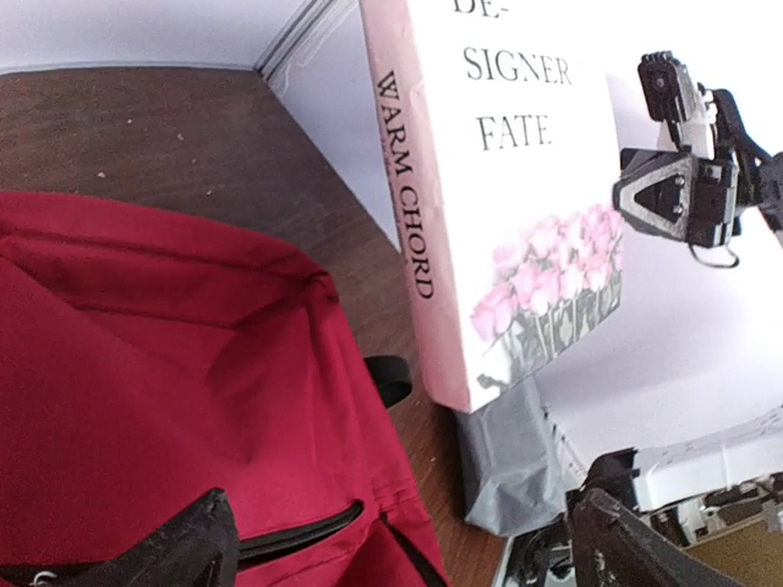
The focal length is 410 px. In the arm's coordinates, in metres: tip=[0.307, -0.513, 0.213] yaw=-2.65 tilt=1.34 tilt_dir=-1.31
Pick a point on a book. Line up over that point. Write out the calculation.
Book: at (514, 184)
Spot straight below the gripper: (180, 565)
Gap right in the picture ≈ 0.018 m
Gap up in the picture ≈ 0.131 m
Picture right, in the arm's axes = (cos(yaw), sin(yaw)) = (cos(-2.65), sin(-2.65)) = (-0.882, -0.472)
Picture up, in the arm's axes = (-sin(yaw), cos(yaw)) = (0.472, -0.882)
Move = gap right × picture right + gap up × picture up = 0.018 × (-0.882, -0.472) + 0.131 × (0.472, -0.882) = (0.046, -0.124) m
Goal = tip + move = (0.307, -0.513) + (0.046, -0.124) = (0.353, -0.637) m
Distance to move = √(0.046² + (-0.124)²) = 0.132 m
Lined up to begin with (within 0.02 m)? 0.132 ≥ 0.02, so no
